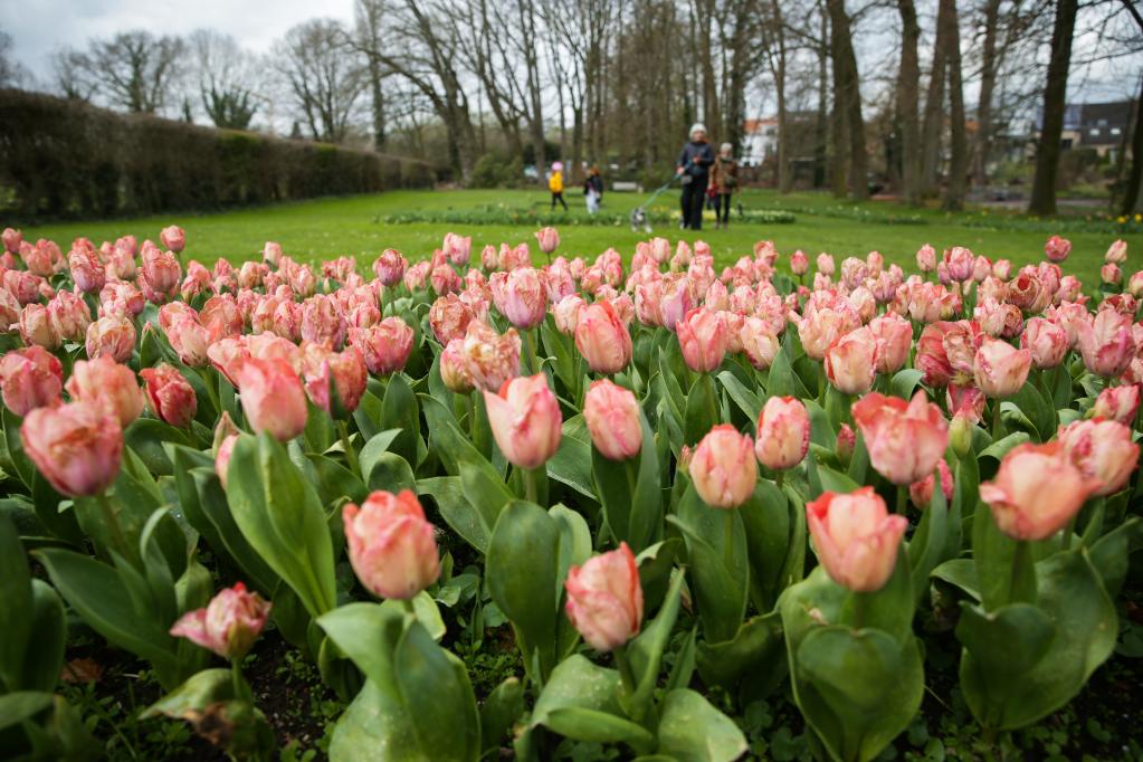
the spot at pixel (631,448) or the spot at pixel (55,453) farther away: the spot at pixel (631,448)
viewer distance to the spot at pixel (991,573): 717 mm
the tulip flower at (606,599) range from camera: 588 mm
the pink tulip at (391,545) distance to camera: 573 mm
